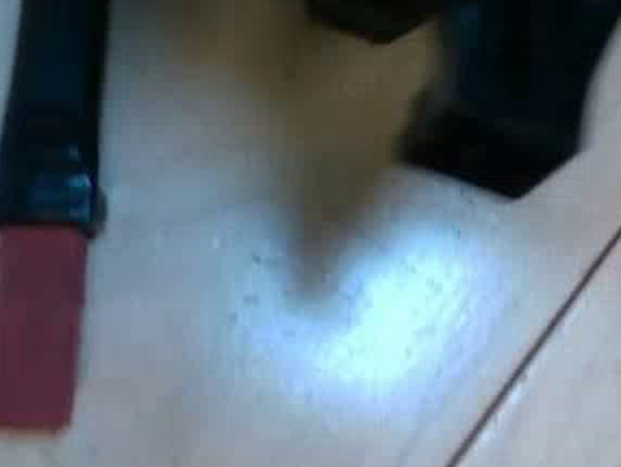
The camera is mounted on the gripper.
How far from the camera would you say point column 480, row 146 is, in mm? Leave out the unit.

183

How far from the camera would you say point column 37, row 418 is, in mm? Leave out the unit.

300

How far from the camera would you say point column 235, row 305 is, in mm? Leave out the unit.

332

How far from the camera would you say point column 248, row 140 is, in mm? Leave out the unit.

338

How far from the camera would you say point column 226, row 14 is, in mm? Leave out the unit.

341

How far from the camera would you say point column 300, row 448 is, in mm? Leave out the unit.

328

